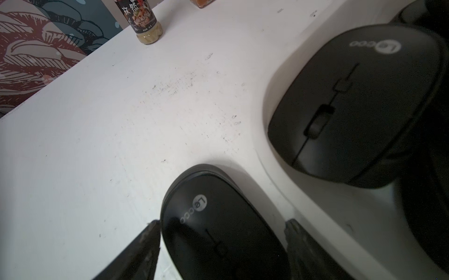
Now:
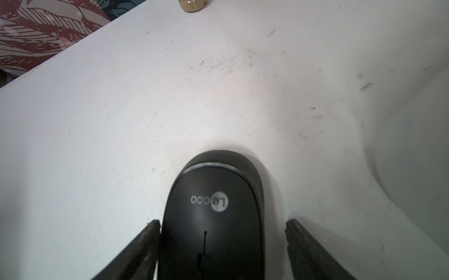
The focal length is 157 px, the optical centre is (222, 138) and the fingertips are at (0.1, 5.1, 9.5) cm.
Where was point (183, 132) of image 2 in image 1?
[136, 147]
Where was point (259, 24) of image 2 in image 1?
[199, 49]
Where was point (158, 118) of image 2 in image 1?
[117, 137]
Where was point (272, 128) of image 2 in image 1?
[203, 136]
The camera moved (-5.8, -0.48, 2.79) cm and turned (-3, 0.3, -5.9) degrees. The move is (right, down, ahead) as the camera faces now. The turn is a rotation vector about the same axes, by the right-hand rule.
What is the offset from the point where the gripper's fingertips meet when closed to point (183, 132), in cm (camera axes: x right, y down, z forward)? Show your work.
Same point in image 1: (136, 147)
Lens distortion: small
Corrected for the turn = (136, 147) rotated by (3, -0.3, 5.9) degrees = (135, 130)
Disparity in x = 135 - 183 = -48 px
Pixels from centre = 135 - 222 = -87 px
Depth = (focal length * move right - pixels from centre * move ahead) / disparity = (157 * (-5.8) - (-87) * 2.79) / (-48) = (-910.6 - (-242.73)) / (-48) = -667.87 / (-48) = 13.9 cm
Right of the camera = (x - centre x) * depth / focal length = (183 - 222) * 13.9 / 157 = -3.5 cm
Down from the camera = (y - centre y) * depth / focal length = (132 - 138) * 13.9 / 157 = -0.5 cm
Offset = (right, down, depth) - fingertips = (-3.5, -0.5, 13.9) - (0.1, 5.1, 9.5) = (-3.6, -5.6, 4.4) cm
If I closed now, would that point be between the fingertips? no
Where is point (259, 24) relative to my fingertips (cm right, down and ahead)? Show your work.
Same point in image 1: (199, 49)
Lens distortion: small
Corrected for the turn = (199, 49) rotated by (3, -0.3, 5.9) degrees = (207, 36)
Disparity in x = 207 - 259 = -52 px
Pixels from centre = 207 - 222 = -15 px
Depth = (focal length * move right - pixels from centre * move ahead) / disparity = (157 * (-5.8) - (-15) * 2.79) / (-52) = (-910.6 - (-41.85)) / (-52) = -868.75 / (-52) = 16.7 cm
Right of the camera: about 3.9 cm
Down from the camera: about -11.3 cm
Offset = (right, down, depth) - fingertips = (3.9, -11.3, 16.7) - (0.1, 5.1, 9.5) = (3.8, -16.4, 7.2) cm
If I closed now, would that point be between the fingertips? no
